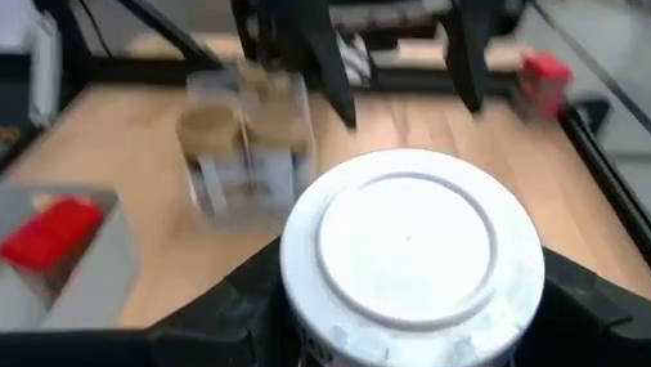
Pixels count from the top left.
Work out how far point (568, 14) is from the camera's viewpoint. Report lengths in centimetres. It's roughly 312.9 centimetres from the lens.
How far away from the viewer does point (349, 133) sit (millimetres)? 581 millimetres or so.
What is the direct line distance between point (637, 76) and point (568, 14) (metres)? roughly 0.988 metres
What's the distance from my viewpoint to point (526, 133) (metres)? Its depth is about 0.574 metres.
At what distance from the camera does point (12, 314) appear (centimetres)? 37.8 centimetres or so.
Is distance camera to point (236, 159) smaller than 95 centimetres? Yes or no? Yes.
